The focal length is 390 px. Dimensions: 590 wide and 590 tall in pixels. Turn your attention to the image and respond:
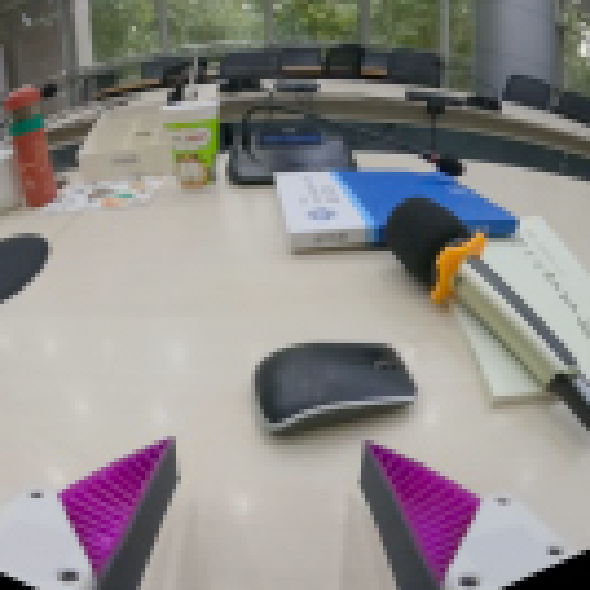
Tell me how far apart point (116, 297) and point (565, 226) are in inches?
25.83

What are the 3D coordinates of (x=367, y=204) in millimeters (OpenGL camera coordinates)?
(89, 110, -456)

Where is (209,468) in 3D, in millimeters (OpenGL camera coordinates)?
(-50, -105, -211)

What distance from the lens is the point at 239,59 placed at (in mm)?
2327

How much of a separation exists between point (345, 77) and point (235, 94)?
1.421 m

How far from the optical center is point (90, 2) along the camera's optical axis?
3.462 meters

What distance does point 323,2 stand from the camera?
12.770 feet

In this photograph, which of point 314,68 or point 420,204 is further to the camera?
point 314,68

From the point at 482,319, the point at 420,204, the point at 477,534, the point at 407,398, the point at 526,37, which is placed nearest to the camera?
the point at 477,534

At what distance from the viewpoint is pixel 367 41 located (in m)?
4.238

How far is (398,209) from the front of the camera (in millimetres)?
354

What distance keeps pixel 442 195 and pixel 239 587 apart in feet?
1.607

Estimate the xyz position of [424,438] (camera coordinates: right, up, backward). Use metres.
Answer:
(0.086, -0.092, -0.230)

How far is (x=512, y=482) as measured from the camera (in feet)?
0.640

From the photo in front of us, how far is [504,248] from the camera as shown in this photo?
0.413 metres

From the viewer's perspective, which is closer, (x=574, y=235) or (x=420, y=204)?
(x=420, y=204)

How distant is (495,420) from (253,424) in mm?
170

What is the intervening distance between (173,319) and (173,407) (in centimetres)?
9.7

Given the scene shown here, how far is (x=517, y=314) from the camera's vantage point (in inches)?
10.30

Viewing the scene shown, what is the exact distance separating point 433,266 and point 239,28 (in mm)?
5122

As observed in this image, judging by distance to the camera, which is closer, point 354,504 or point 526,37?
point 354,504

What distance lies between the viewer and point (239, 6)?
3867 mm

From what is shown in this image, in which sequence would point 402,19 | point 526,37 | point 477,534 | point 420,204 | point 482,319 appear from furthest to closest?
1. point 402,19
2. point 526,37
3. point 420,204
4. point 482,319
5. point 477,534
